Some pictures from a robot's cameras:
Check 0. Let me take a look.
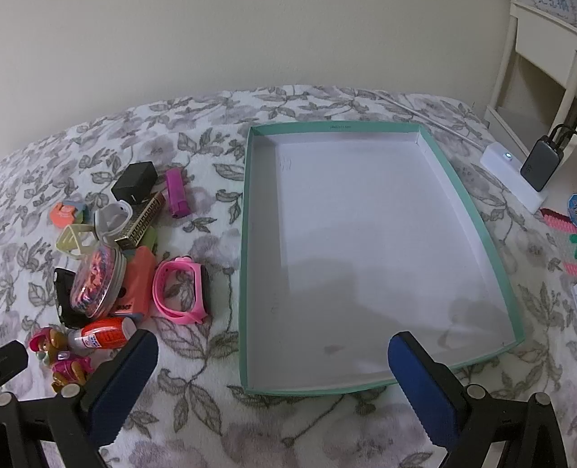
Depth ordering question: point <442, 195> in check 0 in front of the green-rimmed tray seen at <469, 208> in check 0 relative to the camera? No.
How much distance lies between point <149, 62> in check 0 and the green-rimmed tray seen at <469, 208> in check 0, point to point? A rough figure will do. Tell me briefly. Looks like 0.57 m.
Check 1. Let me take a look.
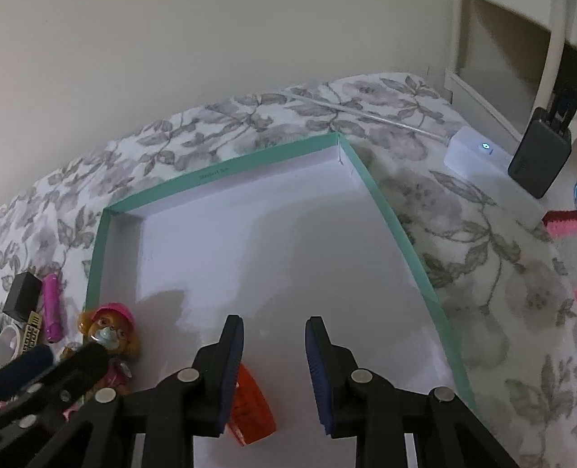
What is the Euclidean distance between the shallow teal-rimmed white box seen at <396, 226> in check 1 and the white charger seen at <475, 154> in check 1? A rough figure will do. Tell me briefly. Around 0.12 m.
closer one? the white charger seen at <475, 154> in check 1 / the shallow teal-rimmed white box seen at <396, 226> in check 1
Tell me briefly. Closer: the shallow teal-rimmed white box
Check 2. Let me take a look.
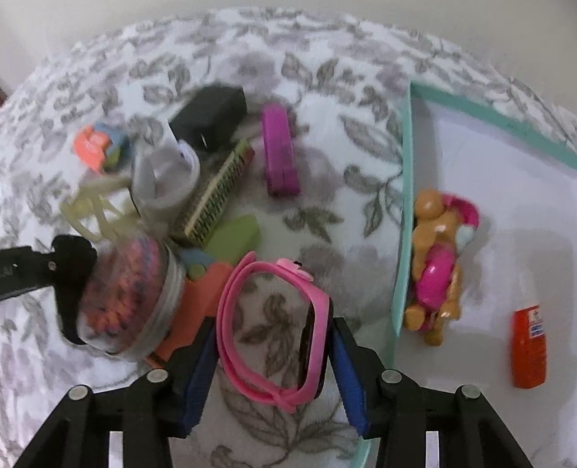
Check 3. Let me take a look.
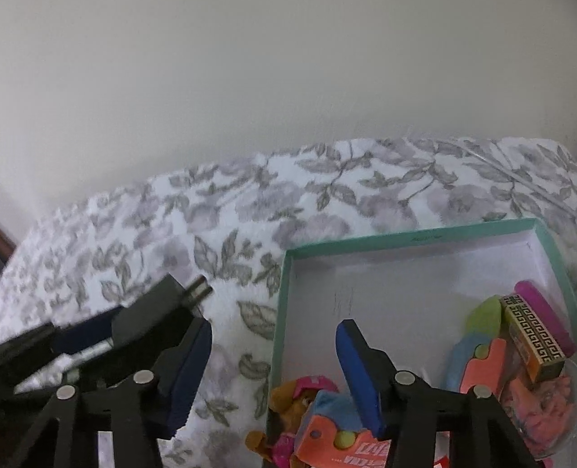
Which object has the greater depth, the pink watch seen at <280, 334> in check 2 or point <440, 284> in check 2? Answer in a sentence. The pink watch seen at <280, 334> in check 2 is further.
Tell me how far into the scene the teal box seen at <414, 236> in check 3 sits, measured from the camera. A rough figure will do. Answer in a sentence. The teal box seen at <414, 236> in check 3 sits about 0.20 m away.
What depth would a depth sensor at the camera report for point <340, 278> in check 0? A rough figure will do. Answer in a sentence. That's 0.23 m.
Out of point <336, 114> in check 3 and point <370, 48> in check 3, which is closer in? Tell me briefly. Point <370, 48> in check 3, by the look of it.
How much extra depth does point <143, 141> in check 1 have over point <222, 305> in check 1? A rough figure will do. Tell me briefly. by 0.15 m
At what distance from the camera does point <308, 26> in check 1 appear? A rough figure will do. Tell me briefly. Maybe 0.30 m.
